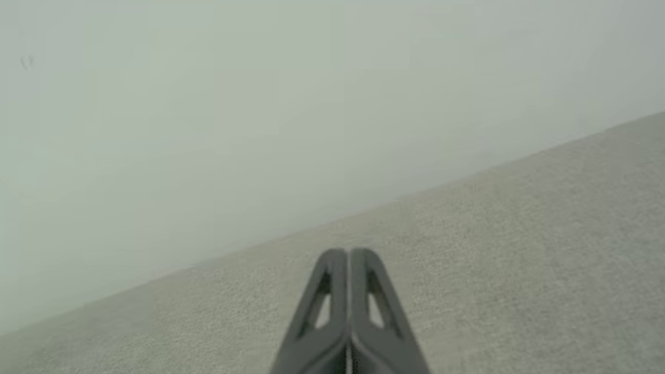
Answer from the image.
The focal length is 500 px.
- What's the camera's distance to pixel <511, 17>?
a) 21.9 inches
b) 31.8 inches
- a
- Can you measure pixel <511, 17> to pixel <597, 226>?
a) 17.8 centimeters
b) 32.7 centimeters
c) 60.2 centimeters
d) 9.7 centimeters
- b
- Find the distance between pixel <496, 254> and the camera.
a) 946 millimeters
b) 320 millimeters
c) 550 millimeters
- b
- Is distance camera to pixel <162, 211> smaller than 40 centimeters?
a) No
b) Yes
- a
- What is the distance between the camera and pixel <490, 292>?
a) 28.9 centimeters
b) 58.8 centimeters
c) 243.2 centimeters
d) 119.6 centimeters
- a
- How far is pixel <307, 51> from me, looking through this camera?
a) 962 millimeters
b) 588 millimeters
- b
